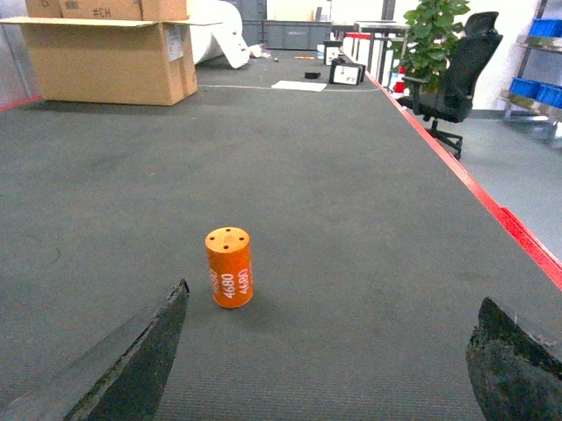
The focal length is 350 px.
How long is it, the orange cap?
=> Around 9.0 cm long.
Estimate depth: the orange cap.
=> About 35.5 cm from the camera.
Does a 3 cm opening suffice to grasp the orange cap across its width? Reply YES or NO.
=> NO.
